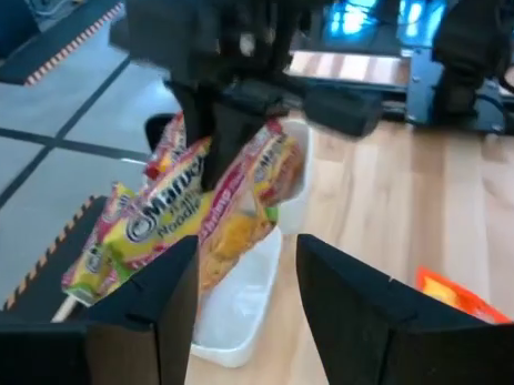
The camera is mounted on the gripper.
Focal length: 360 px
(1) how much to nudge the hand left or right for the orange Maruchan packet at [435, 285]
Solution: 20 cm to the right
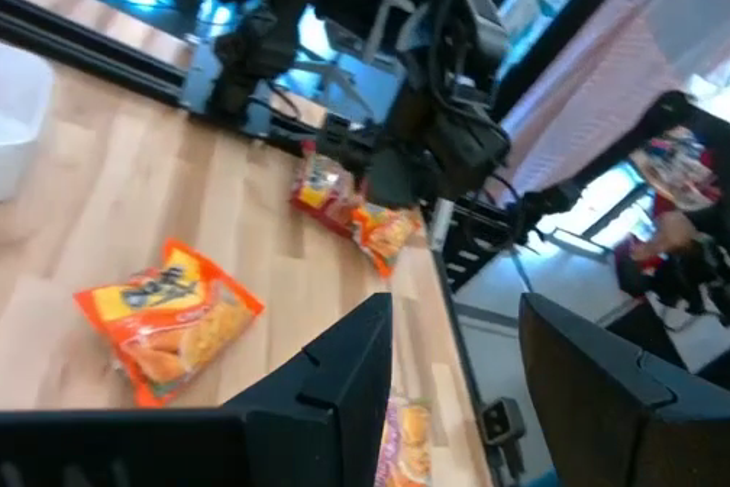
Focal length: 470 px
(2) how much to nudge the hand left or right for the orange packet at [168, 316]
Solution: 22 cm to the left
